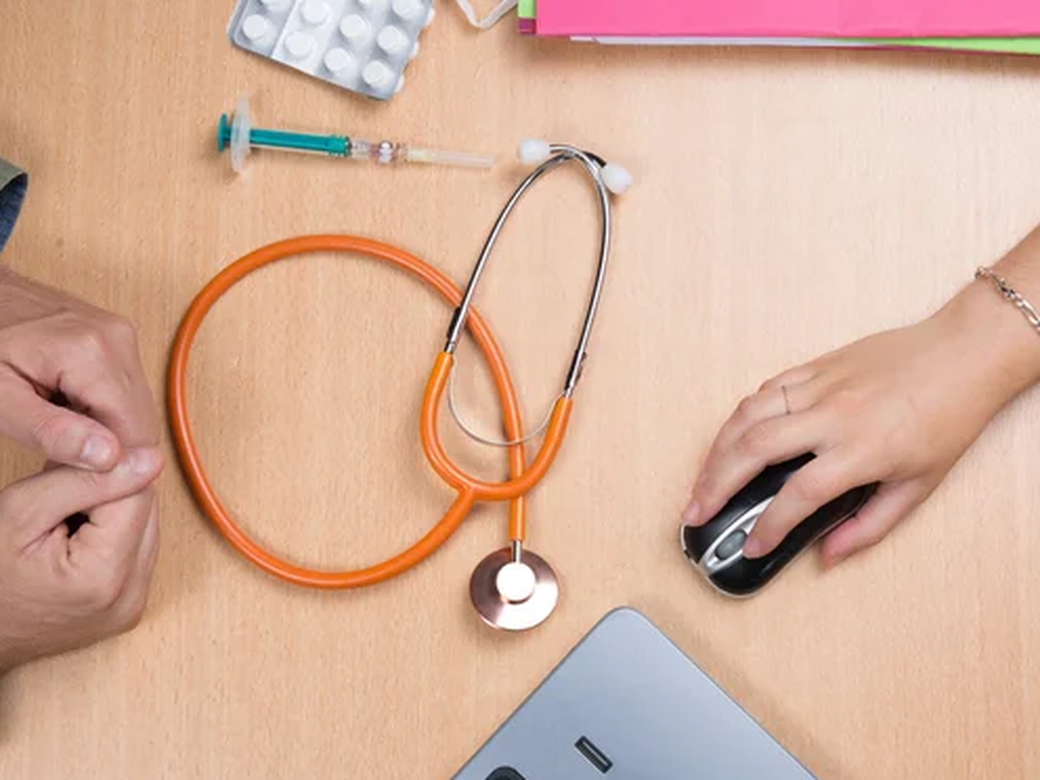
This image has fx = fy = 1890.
The stethoscope chest piece at (514,590) width?
Around 0.045 m across.
Camera distance of the syringe at (330,145)?
Roughly 1.025 m from the viewpoint.
please estimate depth for the silver chain bracelet at (1026,311)
About 1.010 m from the camera.
Measure longest side of the syringe at (330,145).
I make the syringe at (330,145) about 0.149 m.
Let's figure out how wide the orange stethoscope at (502,569) is.
Maybe 0.207 m.
How long would the black computer mouse at (743,518) be if I held it up to a ruler?
Probably 0.102 m.
